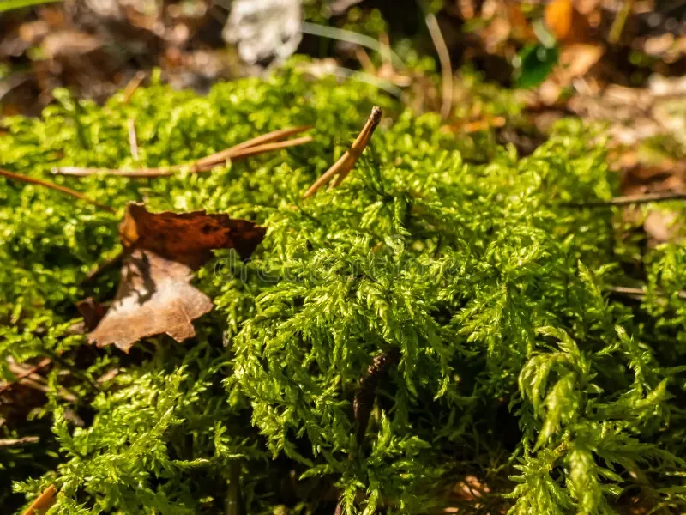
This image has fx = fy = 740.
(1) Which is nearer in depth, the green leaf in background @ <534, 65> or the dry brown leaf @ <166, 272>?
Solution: the dry brown leaf
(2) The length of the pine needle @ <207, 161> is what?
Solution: 5.0 centimeters
